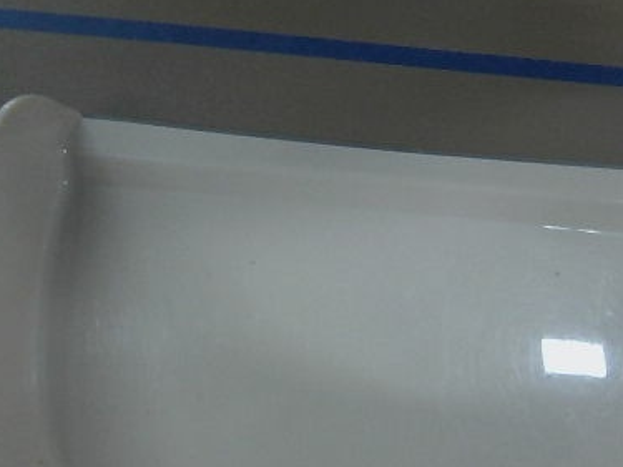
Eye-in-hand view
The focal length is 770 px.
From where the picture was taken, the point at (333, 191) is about 24 centimeters away.
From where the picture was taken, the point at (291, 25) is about 29 centimeters away.
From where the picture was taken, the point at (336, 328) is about 22 centimeters away.
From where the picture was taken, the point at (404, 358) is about 21 centimeters away.
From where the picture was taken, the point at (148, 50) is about 28 centimeters away.
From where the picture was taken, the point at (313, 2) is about 30 centimeters away.
